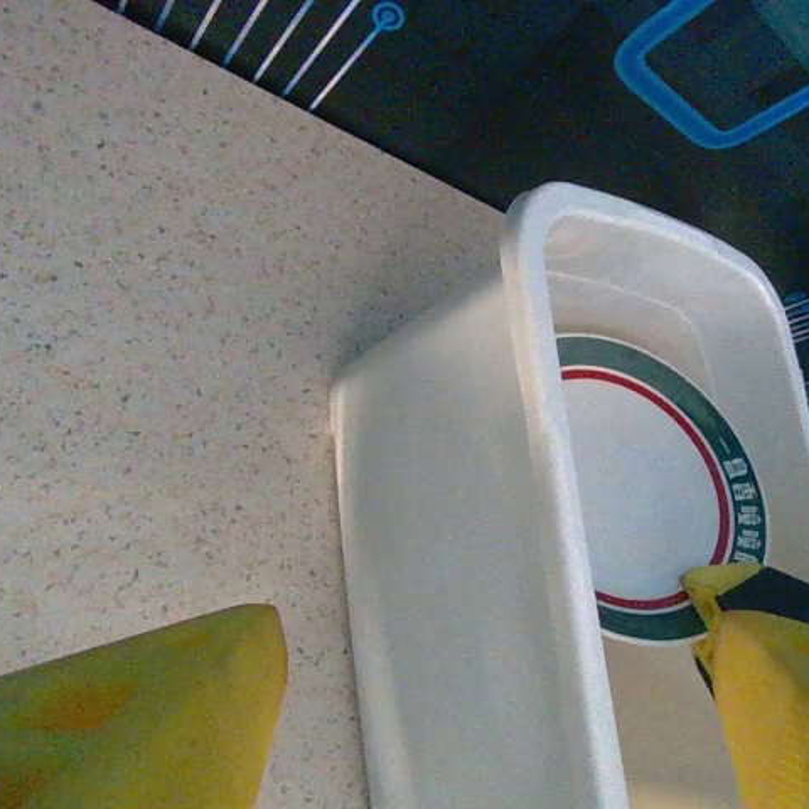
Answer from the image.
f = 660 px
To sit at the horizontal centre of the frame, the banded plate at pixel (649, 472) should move left.
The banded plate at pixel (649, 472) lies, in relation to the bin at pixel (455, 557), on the right side of it in the image.
